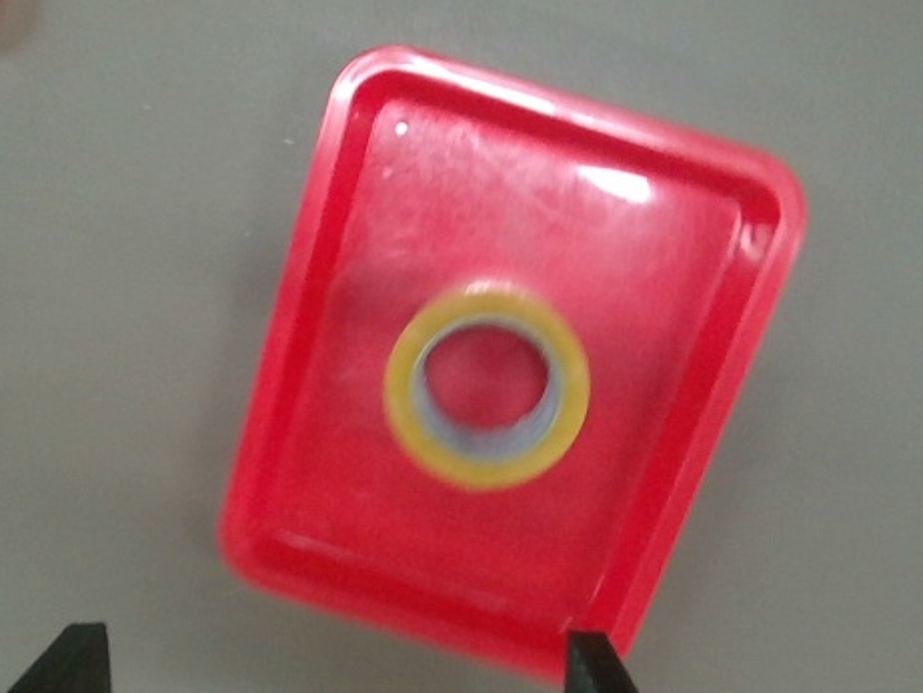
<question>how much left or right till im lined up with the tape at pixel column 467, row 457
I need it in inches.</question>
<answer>right: 2.2 in</answer>
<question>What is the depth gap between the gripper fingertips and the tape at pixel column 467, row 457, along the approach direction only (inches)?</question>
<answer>~11.1 in</answer>
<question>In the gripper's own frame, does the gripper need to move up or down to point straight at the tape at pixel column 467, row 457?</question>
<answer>down</answer>
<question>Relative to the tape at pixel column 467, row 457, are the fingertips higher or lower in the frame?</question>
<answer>lower</answer>
